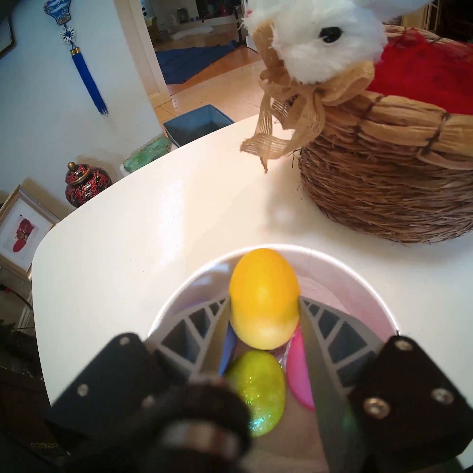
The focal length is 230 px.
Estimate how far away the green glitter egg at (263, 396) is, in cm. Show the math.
Actual size ≈ 3.7 cm
Endpoints: (243, 353), (276, 424)
Apparent size = √((276 − 243)² + (424 − 353)²) = 78 px
Distance from the camera = focal length × actual size / apparent size = 230 × 3.7 / 78 = 10.9 cm
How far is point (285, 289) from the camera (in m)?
0.118
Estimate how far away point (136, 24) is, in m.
1.636
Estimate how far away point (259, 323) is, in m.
0.112
